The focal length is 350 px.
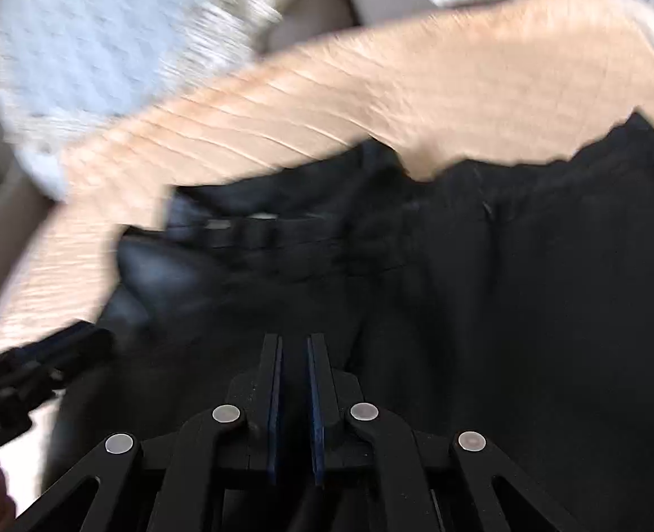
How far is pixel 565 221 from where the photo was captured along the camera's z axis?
5.37 inches

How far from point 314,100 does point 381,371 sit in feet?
1.07

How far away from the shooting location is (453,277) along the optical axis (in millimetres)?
158

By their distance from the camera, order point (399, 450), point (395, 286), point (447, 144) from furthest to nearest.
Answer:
point (447, 144)
point (395, 286)
point (399, 450)

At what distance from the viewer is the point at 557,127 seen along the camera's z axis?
0.686 feet

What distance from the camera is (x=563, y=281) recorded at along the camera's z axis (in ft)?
0.41

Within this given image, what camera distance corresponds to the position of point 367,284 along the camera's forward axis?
0.18 meters

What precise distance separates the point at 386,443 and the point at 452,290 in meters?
0.10

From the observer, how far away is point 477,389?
0.391 feet

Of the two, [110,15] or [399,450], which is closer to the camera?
[399,450]

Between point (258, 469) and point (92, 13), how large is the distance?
62.2 centimetres

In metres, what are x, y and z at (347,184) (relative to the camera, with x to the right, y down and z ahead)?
(0.014, -0.055, 0.233)

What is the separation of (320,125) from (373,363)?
0.881 ft

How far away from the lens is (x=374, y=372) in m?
0.14

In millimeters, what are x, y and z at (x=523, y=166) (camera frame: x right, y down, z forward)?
(115, -56, 172)

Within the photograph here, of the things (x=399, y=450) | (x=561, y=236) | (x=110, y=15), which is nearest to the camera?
(x=399, y=450)

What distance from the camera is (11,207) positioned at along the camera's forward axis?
495 mm

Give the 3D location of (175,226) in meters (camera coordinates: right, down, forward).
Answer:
(-0.112, -0.029, 0.240)

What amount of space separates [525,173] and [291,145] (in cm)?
23.4

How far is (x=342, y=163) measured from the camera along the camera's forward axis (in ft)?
0.80

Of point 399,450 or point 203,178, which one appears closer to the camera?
point 399,450

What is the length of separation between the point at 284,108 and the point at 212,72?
127mm
